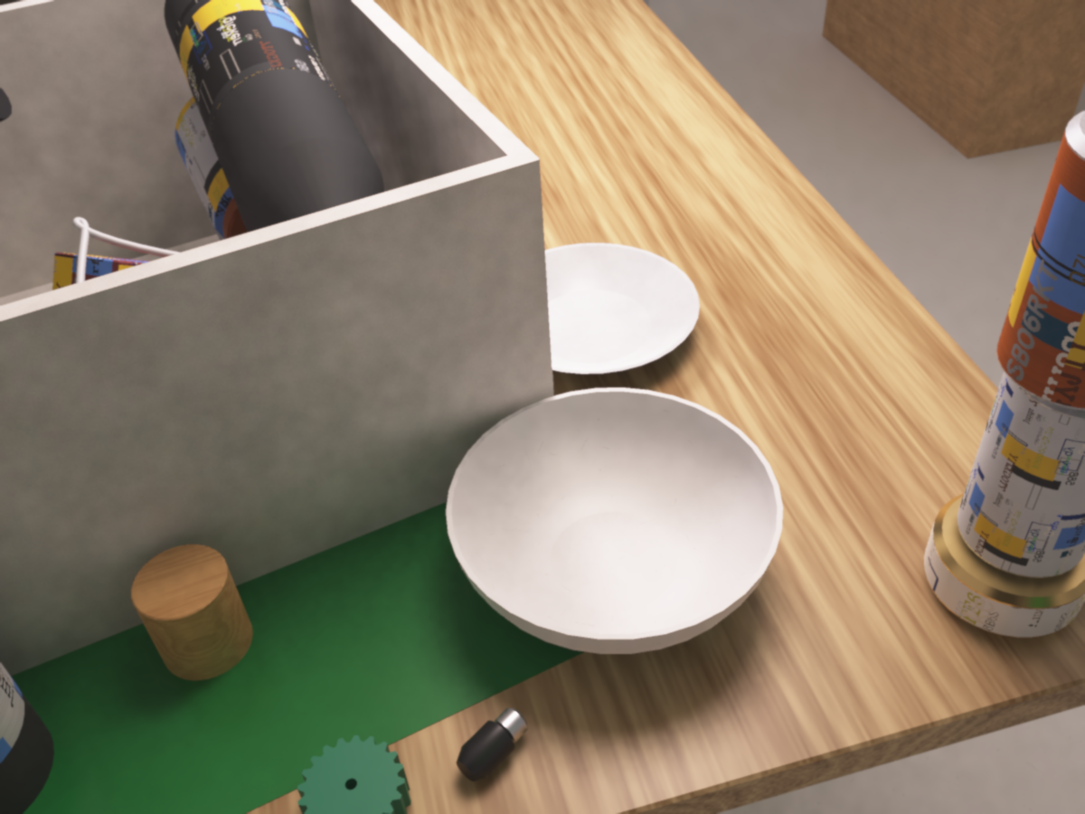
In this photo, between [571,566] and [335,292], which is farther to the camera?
[571,566]

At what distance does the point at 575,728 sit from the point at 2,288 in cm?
61.1

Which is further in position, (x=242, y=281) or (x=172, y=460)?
(x=172, y=460)

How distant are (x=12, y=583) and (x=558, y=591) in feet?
0.959

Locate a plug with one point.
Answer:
[491, 744]

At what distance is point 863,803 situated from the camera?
4.683 ft

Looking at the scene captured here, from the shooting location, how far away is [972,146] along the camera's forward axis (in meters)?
2.642

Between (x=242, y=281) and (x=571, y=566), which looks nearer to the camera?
(x=242, y=281)

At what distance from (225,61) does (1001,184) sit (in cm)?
236.8

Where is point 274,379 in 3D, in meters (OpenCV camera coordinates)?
(-0.140, -0.014, 0.540)

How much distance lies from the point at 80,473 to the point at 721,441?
356 mm

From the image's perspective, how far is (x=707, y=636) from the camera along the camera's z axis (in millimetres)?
574

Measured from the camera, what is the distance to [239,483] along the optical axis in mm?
571

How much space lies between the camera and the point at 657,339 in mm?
753

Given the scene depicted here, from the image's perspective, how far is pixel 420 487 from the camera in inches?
25.15

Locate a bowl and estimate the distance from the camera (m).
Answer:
(614,519), 0.634 m

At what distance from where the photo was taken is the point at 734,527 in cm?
60.3

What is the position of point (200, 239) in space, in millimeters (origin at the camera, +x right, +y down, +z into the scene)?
(-297, -146, 896)

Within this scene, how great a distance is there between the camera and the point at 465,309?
1.871 ft
